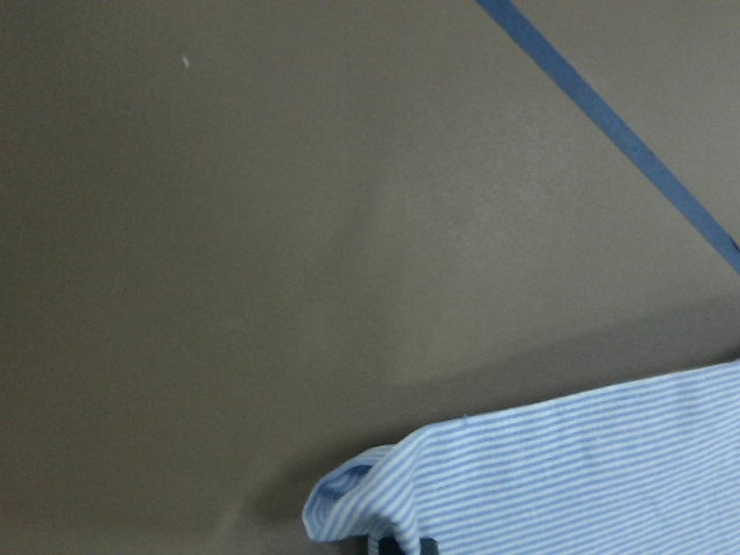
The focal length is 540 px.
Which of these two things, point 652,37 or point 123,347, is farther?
point 652,37

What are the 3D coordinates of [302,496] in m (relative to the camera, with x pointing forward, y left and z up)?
(0.154, 0.020, -0.062)

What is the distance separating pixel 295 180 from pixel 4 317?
80 mm

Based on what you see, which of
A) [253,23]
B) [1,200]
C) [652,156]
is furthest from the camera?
[652,156]

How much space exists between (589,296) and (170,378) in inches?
5.69

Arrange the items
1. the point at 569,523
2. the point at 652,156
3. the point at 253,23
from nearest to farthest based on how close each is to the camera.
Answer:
the point at 253,23 → the point at 569,523 → the point at 652,156

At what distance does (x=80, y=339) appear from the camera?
0.13 m

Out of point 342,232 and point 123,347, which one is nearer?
point 123,347

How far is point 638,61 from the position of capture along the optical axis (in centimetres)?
20.7

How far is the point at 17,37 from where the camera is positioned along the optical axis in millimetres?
129

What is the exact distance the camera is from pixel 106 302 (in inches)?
5.34

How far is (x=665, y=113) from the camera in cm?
21.0

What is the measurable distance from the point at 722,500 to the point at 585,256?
117 millimetres

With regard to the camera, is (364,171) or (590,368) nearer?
(364,171)

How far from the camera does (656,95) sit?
0.21 meters

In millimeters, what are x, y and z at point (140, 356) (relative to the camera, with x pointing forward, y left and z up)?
(138, 59, -20)

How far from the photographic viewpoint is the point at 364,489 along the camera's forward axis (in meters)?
0.14

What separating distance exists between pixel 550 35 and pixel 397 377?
0.435 feet

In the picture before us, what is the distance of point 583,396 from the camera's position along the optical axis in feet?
0.61

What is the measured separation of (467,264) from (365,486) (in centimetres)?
7.6

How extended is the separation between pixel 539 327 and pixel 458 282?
0.04m

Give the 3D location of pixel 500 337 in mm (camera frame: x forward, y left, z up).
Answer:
(181, -44, -19)

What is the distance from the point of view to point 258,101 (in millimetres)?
151
